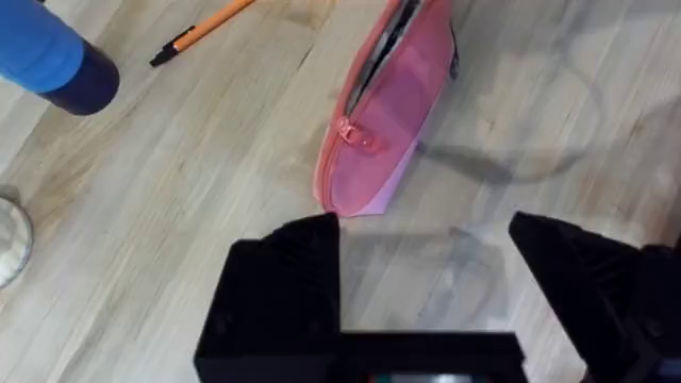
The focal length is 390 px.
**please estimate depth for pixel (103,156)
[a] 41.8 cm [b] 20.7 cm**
a

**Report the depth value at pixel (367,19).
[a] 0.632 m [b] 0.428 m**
b

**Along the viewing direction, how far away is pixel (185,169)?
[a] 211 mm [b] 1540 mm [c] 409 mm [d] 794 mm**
c

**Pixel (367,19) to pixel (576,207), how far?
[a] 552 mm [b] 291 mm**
b

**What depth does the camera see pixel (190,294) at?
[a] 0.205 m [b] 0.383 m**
b

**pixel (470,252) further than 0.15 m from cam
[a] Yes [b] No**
a

